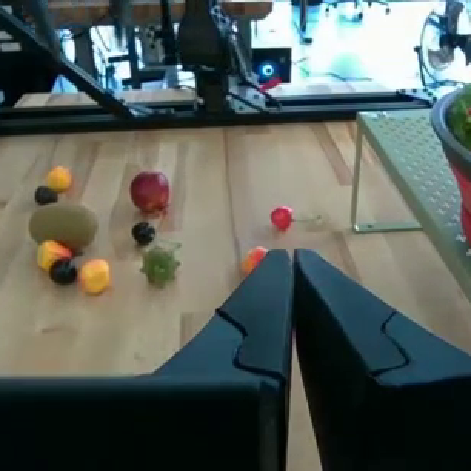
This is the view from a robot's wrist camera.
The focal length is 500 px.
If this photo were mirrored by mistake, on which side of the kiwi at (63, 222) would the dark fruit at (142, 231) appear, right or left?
Left.

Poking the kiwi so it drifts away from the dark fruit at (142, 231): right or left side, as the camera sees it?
Right.

